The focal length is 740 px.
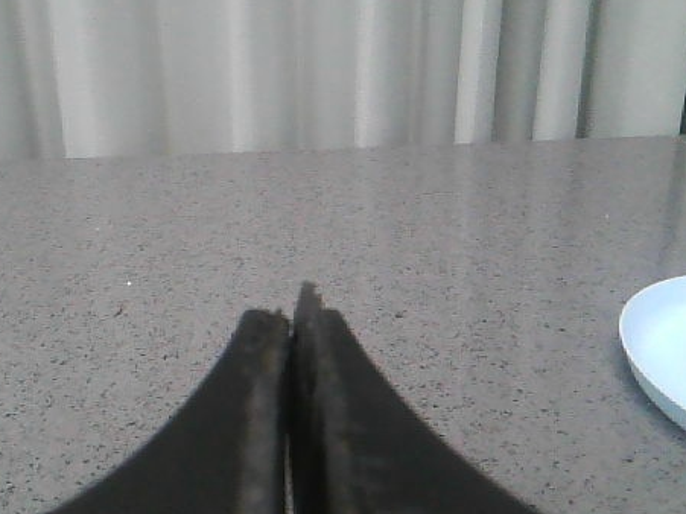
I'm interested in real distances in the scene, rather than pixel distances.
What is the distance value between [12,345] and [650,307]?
38.7cm

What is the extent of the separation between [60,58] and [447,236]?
0.425m

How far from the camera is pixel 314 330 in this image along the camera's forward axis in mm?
111

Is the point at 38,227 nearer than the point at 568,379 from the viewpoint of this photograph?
No

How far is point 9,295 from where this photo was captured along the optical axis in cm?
50.6

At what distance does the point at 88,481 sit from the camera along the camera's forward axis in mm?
353

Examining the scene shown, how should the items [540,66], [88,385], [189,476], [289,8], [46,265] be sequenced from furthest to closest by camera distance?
[540,66] > [289,8] > [46,265] > [88,385] > [189,476]

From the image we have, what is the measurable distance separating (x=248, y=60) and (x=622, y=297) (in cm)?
42.1

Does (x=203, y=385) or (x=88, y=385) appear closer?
(x=203, y=385)

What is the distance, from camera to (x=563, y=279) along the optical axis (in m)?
0.533

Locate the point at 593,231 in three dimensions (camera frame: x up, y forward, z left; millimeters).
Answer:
(21, 604, -197)

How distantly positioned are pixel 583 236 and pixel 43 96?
0.539 m

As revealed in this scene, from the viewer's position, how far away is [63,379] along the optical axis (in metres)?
0.423

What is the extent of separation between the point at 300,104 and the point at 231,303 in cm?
34.4

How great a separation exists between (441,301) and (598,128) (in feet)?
1.421

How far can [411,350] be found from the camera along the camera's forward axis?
451mm

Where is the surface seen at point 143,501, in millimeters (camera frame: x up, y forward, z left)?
(-22, 68, 18)

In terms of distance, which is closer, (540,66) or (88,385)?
(88,385)

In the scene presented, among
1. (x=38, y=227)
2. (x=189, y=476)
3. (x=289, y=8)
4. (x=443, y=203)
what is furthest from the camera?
(x=289, y=8)

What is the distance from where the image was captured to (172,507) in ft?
0.219

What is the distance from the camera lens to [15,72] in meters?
0.732

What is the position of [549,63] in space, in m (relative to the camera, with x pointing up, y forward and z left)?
(0.202, 0.780, -0.215)

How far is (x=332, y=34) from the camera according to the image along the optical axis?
74.7cm
